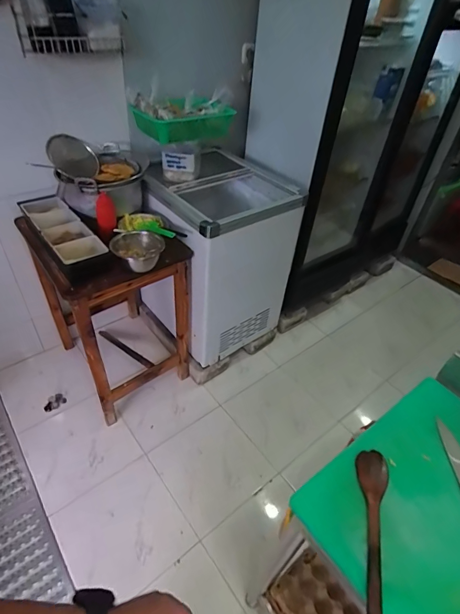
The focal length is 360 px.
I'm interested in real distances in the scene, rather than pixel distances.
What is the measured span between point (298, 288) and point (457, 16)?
1299 millimetres

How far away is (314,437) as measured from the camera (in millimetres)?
1530

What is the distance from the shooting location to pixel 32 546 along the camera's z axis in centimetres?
118.4

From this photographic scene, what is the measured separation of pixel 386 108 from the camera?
5.278ft

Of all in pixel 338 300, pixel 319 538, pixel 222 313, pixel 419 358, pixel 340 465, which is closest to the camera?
pixel 319 538

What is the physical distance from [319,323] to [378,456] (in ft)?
4.638

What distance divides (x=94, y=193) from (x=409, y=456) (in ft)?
3.872

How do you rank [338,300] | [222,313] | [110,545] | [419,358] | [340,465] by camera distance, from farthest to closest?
1. [338,300]
2. [419,358]
3. [222,313]
4. [110,545]
5. [340,465]

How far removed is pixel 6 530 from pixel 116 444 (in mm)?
432

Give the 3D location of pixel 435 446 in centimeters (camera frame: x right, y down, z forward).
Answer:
(40.8, 27.6, 70.5)

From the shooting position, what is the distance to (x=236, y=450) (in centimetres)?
148.9

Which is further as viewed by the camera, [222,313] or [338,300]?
[338,300]

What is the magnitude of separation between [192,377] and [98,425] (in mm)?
447

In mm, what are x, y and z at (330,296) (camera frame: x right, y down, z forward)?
(573, -58, 2030)

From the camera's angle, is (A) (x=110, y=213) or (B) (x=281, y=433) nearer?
(A) (x=110, y=213)

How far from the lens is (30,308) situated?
1.616 metres

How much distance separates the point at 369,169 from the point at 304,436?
4.272ft

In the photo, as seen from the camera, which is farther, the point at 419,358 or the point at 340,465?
the point at 419,358

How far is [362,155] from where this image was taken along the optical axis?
166.9cm

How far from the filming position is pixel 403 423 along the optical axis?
73.8 cm

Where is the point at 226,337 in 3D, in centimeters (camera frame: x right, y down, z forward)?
(-1.6, 14.1, 163.8)

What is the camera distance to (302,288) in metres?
1.926

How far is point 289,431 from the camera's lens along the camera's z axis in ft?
5.088
